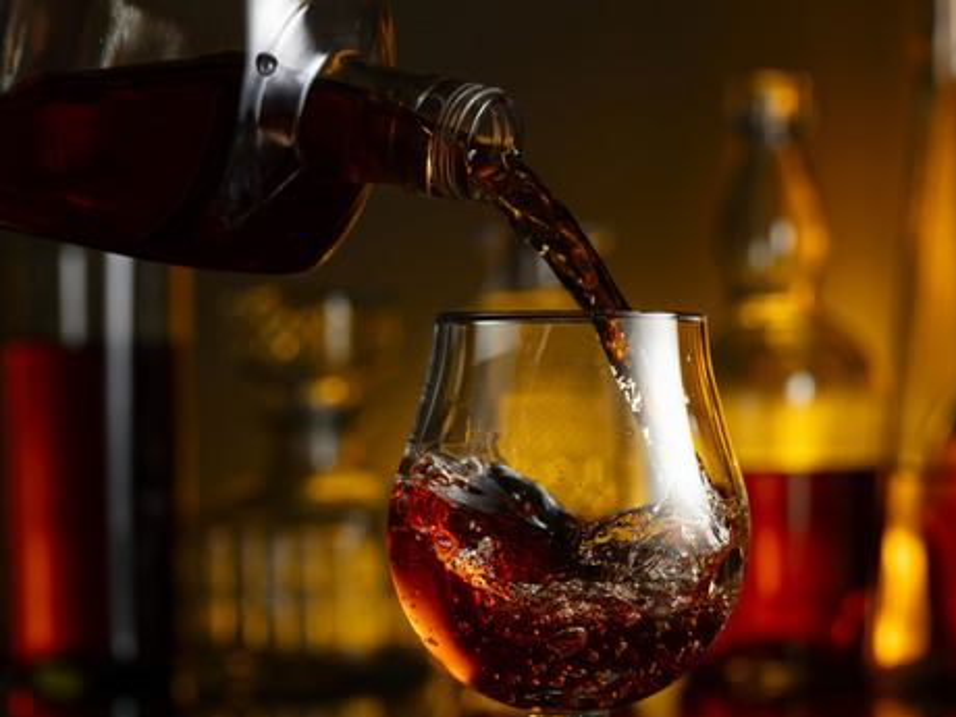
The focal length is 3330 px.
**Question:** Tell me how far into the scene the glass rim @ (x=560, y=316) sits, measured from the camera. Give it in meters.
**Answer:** 0.857 m

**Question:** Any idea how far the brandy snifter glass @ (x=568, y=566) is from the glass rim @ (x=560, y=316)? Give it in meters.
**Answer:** 0.064 m

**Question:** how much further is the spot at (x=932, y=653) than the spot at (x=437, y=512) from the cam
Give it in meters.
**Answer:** 0.358 m

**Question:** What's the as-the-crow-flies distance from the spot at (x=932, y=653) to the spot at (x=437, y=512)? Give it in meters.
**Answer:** 0.389 m

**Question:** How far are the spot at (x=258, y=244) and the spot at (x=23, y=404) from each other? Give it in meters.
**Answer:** 0.319 m

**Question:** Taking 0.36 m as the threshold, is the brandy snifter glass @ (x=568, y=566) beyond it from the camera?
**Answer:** Yes

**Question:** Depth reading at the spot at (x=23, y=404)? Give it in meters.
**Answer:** 1.222 m

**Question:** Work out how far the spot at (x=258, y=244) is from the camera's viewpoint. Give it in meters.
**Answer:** 0.935 m

